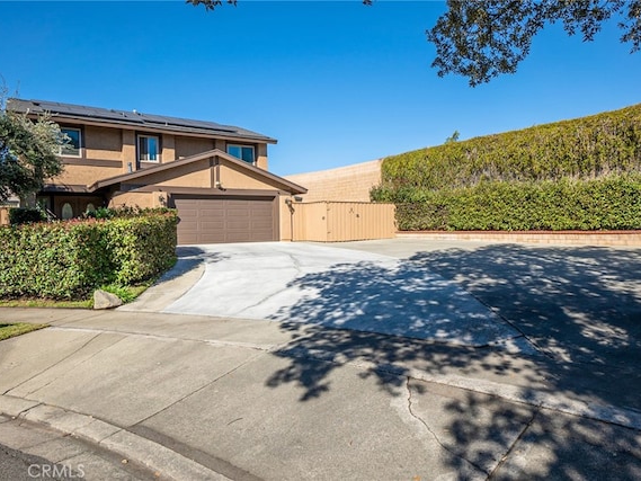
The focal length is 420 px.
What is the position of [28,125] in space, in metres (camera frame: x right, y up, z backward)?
(-8.38, 3.30, -12.14)

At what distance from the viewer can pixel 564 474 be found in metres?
2.64

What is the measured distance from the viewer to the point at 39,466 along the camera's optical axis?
3.43 meters

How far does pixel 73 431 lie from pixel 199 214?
16.3m

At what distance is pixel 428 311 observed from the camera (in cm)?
668

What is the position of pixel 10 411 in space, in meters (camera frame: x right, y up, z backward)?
(-3.34, -1.85, -4.55)

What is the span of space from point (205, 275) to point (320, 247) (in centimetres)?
772

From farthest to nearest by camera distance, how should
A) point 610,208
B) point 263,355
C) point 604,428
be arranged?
1. point 610,208
2. point 263,355
3. point 604,428

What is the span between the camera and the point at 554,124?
1726 cm

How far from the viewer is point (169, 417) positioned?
13.2 feet

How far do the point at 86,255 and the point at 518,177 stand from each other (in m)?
17.2

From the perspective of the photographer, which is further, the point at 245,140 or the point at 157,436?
the point at 245,140

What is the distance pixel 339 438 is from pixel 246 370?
5.83 feet

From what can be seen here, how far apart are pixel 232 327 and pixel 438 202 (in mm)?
16296

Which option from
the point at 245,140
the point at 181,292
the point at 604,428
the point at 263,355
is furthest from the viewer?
the point at 245,140

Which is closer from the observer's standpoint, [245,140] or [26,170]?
[26,170]

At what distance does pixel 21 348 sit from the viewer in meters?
6.35

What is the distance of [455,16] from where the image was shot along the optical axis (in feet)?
23.4

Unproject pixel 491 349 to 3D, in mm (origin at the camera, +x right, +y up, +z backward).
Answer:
(2006, -1280, -4865)

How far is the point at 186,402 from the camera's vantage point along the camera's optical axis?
4267mm

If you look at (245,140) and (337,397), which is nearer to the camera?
(337,397)

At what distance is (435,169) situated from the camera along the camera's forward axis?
72.8 ft

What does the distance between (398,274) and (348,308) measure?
10.5 ft
